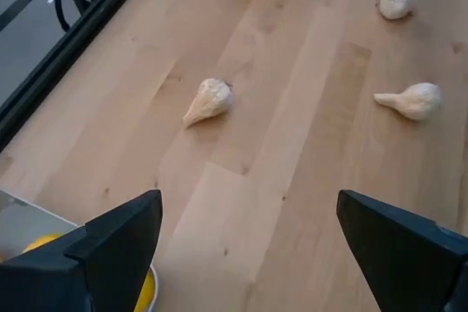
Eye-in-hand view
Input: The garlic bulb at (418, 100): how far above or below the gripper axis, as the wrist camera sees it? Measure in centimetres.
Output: Up by 0.8 cm
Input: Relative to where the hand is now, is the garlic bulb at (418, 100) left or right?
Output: Right
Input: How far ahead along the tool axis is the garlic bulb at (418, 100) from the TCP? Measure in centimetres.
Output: 23.5 cm
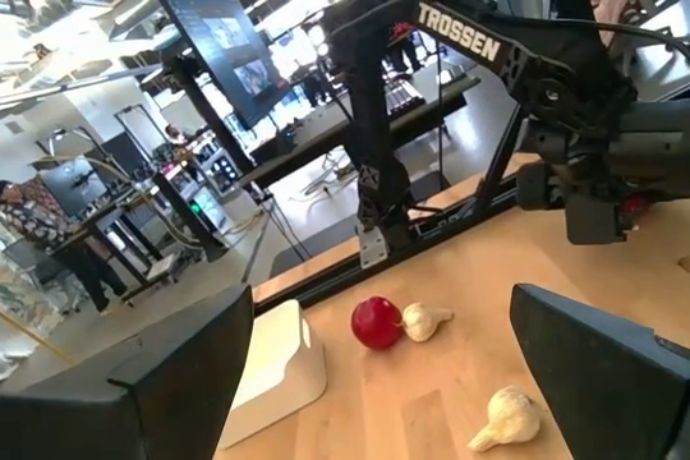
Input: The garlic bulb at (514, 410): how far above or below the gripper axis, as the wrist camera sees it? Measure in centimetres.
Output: Down by 20.6 cm
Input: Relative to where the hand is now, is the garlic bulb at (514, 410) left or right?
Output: Right
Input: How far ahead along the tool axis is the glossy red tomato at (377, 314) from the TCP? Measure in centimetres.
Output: 37.9 cm
